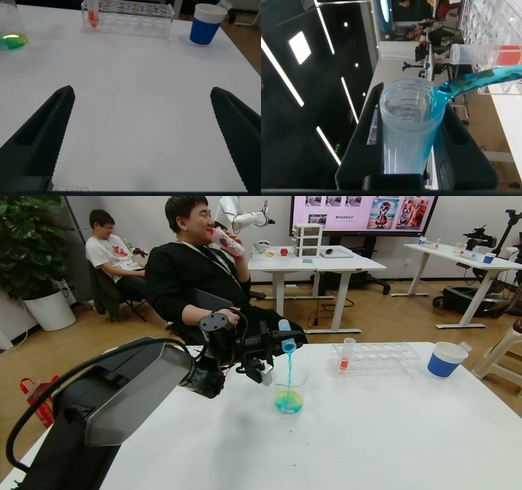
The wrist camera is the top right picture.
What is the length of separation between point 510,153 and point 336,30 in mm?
4197

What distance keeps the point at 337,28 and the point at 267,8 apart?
163.6 centimetres

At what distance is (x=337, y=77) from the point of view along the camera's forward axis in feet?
14.280

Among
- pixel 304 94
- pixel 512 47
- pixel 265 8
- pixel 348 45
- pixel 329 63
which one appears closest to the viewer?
pixel 512 47

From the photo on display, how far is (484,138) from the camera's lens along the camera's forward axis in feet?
7.312

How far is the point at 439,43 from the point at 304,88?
283.7 cm

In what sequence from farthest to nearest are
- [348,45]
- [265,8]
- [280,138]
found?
[348,45] → [280,138] → [265,8]

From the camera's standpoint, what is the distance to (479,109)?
2.432m

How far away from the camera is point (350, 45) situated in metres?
4.732

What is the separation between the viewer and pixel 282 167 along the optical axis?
318.8cm

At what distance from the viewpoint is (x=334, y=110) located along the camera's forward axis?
4.272 meters

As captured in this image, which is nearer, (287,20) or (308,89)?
(287,20)

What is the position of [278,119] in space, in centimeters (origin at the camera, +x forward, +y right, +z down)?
(308.0, -200.2, 39.1)

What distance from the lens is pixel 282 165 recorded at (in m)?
3.196

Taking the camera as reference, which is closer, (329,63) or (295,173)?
(295,173)

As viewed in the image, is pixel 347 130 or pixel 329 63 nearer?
pixel 329 63

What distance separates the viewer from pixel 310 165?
3712 mm

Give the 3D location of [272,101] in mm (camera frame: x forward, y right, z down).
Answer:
(2966, -2042, 51)

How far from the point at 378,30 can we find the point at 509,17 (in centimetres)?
486.1

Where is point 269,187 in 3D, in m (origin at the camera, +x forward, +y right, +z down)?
(3.003, -2.117, 1.542)

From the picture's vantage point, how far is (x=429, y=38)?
3.451m

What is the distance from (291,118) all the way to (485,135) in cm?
327.0

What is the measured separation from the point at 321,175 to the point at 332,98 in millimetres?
1763
